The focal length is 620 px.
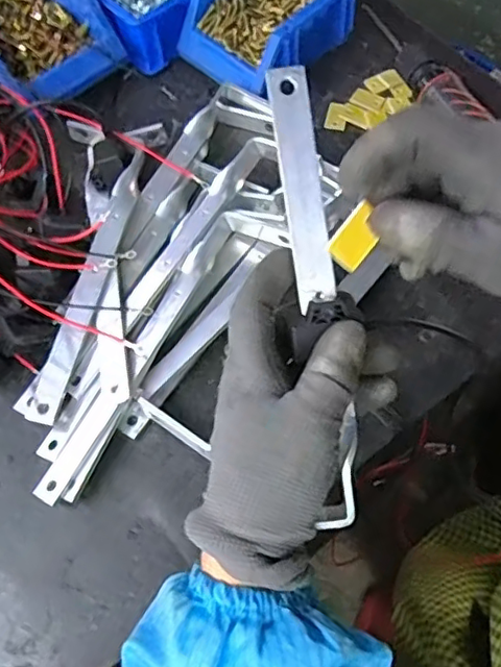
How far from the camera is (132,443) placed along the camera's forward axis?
17.32 inches

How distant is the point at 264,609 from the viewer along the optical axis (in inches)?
10.78

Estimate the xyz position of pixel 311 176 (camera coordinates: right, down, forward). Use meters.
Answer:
(0.032, -0.083, 0.323)

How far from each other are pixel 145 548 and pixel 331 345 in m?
0.206

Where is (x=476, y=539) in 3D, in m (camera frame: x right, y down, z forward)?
(0.259, 0.236, 0.705)

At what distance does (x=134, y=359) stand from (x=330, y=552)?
781mm

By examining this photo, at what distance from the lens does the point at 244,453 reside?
28.1 centimetres

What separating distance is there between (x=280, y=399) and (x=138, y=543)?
0.614 ft

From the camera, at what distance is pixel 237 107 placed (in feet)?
1.794

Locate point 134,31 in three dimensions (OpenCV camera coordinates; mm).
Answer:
(-106, -277, 558)

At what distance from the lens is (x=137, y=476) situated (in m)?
0.431

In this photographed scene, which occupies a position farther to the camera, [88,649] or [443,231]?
[88,649]

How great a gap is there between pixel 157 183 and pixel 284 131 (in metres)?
0.219

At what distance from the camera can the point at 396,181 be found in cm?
28.4

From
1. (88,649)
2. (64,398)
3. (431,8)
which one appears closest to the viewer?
(88,649)

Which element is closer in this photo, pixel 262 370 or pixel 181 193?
pixel 262 370

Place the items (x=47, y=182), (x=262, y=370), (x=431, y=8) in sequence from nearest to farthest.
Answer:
(x=262, y=370) < (x=47, y=182) < (x=431, y=8)

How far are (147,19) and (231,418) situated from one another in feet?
1.385

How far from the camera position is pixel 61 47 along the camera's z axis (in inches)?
22.51

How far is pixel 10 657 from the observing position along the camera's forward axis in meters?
0.390

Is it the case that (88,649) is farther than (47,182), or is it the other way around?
(47,182)

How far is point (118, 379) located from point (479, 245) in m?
0.270

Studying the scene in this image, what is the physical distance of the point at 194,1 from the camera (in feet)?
1.817
